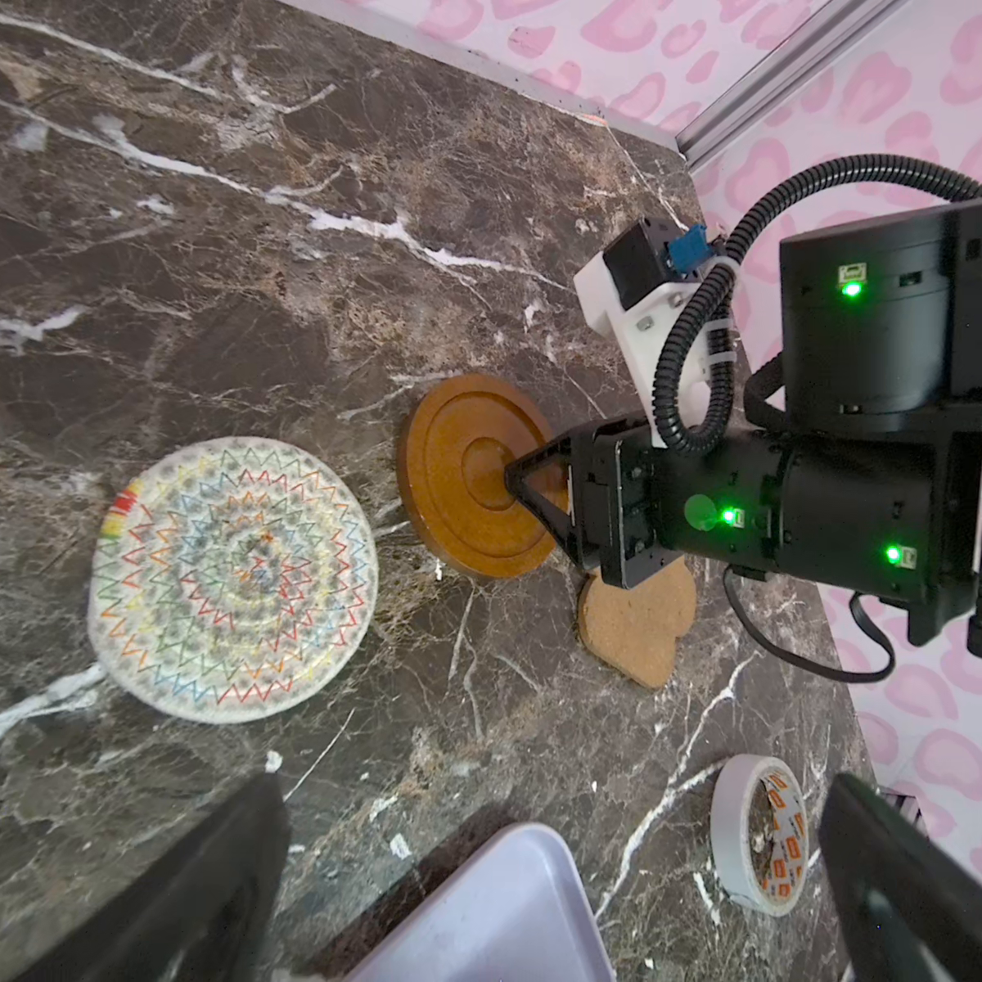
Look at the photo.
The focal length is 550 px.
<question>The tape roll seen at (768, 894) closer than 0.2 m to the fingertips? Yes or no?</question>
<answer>No.</answer>
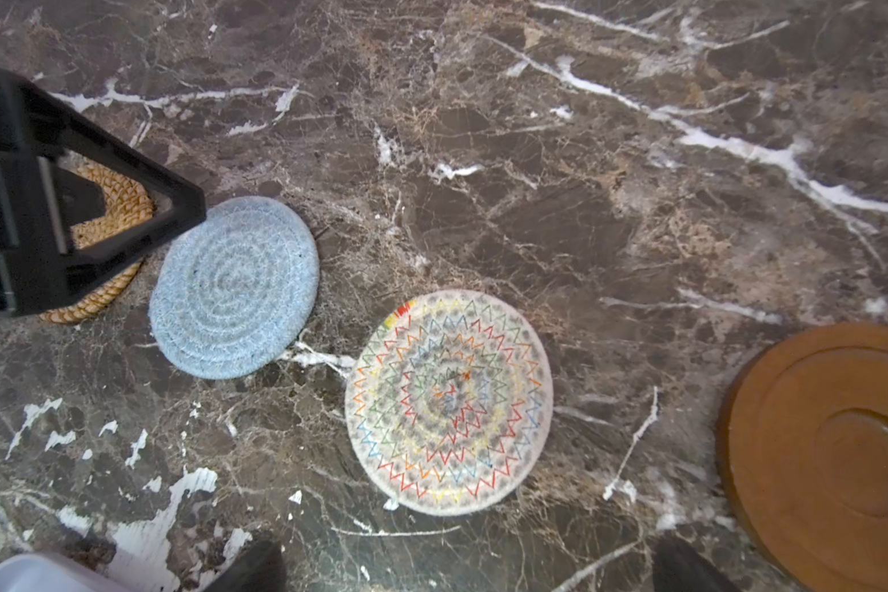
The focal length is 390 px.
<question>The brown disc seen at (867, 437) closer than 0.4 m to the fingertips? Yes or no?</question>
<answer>Yes.</answer>
